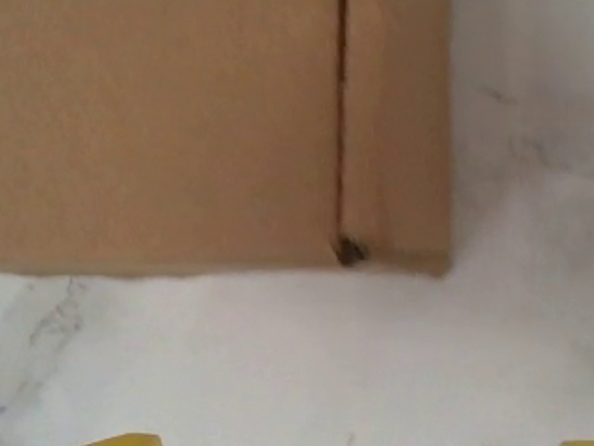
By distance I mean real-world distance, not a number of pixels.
point-to-point distance the spot at pixel (451, 21)–the spot at pixel (459, 209) = 1.8 inches
the spot at pixel (565, 127) observed depth = 6.3 inches
the spot at pixel (28, 363) observed depth = 9.2 inches
Distance (the spot at pixel (433, 248), the spot at pixel (483, 275)) = 0.8 inches
the spot at pixel (483, 275) observed depth = 6.6 inches
range the spot at pixel (28, 363) to the spot at pixel (565, 127) = 6.8 inches
the spot at pixel (433, 248) camera range = 6.2 inches
the spot at pixel (86, 277) or the spot at pixel (451, 21) nearer camera = The spot at pixel (451, 21)
